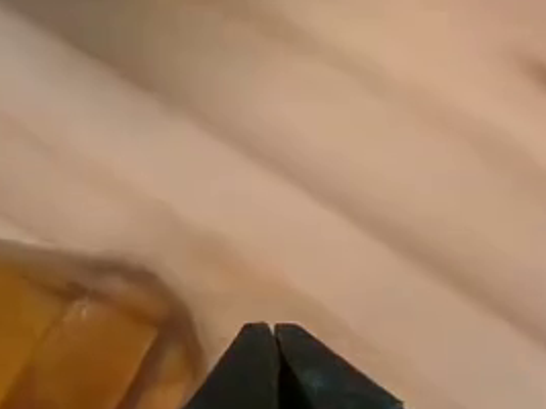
Can you tell how far the spot at pixel (330, 99) is from the camera in centimetres? Use a full sentence. Answer: Measured from the camera, the spot at pixel (330, 99) is 17 centimetres away.
What is the distance between the camera and the spot at pixel (461, 387) in centimetres? Use a full sentence. Answer: The distance from the camera to the spot at pixel (461, 387) comes out to 16 centimetres.
is the spot at pixel (473, 152) behind the spot at pixel (107, 109) depth-wise
Yes or no? Answer: no
The spot at pixel (473, 152) to the spot at pixel (199, 266), how far in centimetres? Use a full sentence. Answer: A string stretched from the spot at pixel (473, 152) to the spot at pixel (199, 266) would measure 8 centimetres.
